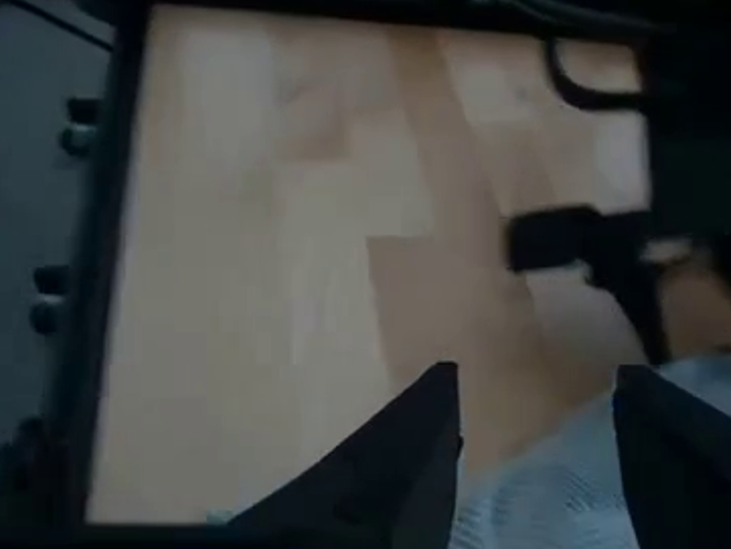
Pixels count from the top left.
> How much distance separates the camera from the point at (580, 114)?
Somewhere near 47 centimeters.
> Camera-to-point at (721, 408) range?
The point at (721, 408) sits about 31 centimeters away.
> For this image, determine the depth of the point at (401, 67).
48 centimeters from the camera.
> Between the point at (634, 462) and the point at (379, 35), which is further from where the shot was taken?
I'd go with the point at (379, 35).
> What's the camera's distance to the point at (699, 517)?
It's roughly 7 centimeters from the lens.
